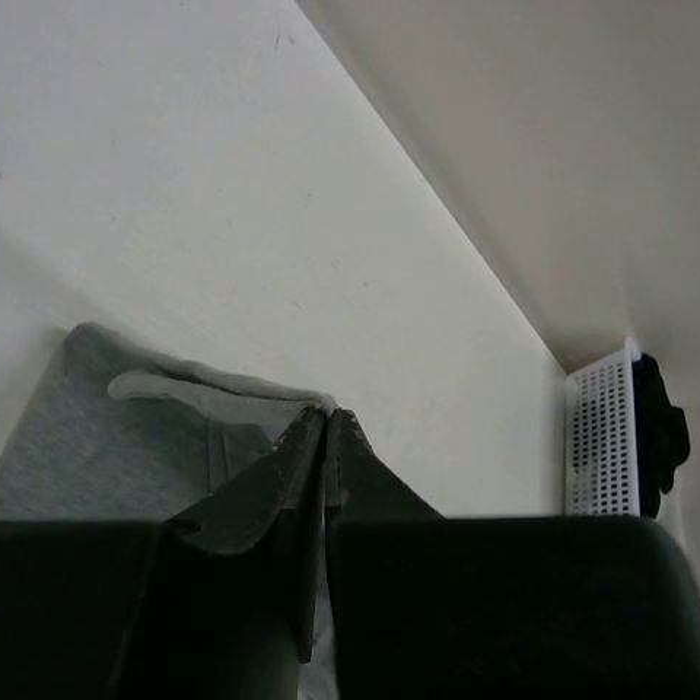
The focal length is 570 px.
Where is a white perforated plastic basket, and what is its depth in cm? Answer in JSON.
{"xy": [603, 481], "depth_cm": 73.3}
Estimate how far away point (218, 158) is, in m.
0.392
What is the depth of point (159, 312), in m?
0.332
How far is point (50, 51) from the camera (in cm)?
30.9
